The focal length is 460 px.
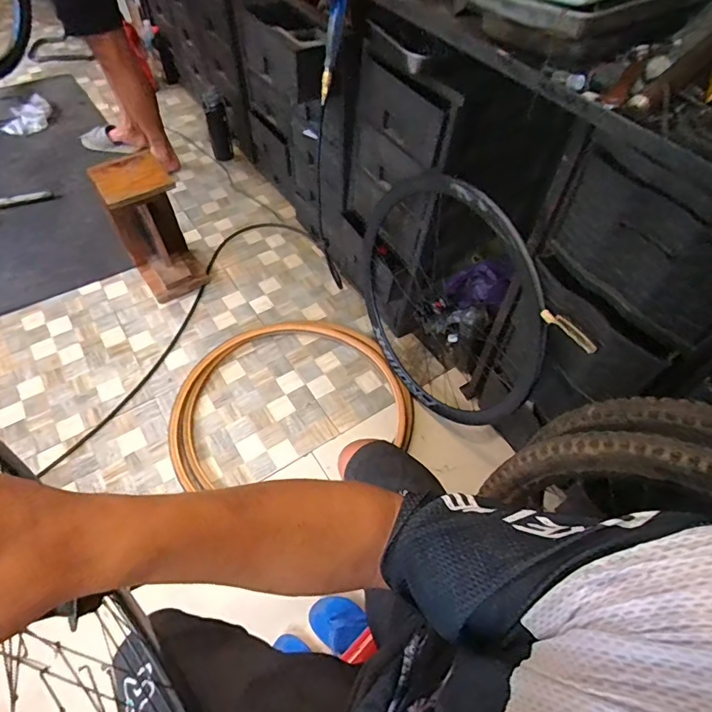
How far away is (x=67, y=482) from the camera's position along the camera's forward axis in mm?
1167

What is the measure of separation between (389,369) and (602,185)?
2.601 ft

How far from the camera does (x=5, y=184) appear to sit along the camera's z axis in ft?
6.58

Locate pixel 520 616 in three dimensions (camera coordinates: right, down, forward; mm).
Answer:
(94, 149, 263)

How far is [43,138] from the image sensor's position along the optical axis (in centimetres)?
214.1

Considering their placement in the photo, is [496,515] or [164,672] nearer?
[496,515]

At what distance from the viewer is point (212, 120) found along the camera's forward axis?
75.38 inches

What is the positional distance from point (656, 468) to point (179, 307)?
1404 millimetres

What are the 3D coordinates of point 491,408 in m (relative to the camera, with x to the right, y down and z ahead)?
(0.353, 0.137, 1.204)

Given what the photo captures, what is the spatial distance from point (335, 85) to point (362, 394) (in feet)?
2.75

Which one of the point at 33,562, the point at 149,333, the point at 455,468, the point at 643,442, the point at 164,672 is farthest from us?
the point at 149,333

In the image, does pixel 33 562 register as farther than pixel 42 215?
No

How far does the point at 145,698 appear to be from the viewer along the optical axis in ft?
1.76

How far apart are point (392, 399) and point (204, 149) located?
5.047ft

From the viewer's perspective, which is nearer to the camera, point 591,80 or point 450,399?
point 591,80

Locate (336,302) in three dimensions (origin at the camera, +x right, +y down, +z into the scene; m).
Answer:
(-0.069, -0.186, 1.605)

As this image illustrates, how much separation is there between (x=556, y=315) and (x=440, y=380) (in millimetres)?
492

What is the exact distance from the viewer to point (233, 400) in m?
1.36

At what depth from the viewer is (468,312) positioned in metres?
1.24

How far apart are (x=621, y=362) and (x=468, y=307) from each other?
1.676 ft

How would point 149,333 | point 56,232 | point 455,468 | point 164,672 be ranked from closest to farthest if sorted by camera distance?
point 164,672
point 455,468
point 149,333
point 56,232

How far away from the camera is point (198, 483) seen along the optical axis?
3.941 ft

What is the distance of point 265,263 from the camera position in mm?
1707
